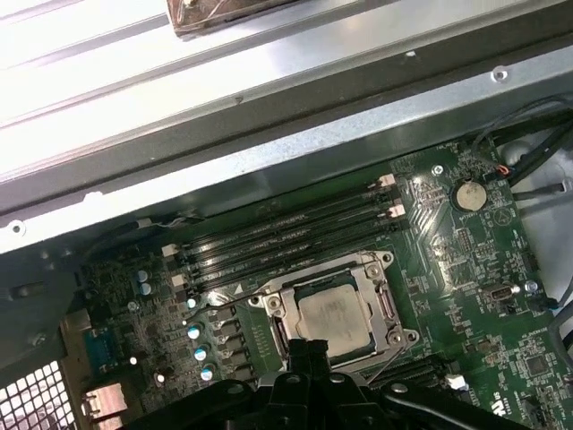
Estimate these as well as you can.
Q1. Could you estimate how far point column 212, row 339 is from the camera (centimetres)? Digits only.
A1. 24.2

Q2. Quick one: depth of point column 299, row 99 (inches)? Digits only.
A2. 3.7

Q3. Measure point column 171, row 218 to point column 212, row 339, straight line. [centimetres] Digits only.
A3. 8.8

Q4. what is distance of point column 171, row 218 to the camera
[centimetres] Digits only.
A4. 22.1

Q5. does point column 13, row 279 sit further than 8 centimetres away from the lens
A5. Yes.

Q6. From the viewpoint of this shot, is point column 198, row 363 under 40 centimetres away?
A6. Yes.

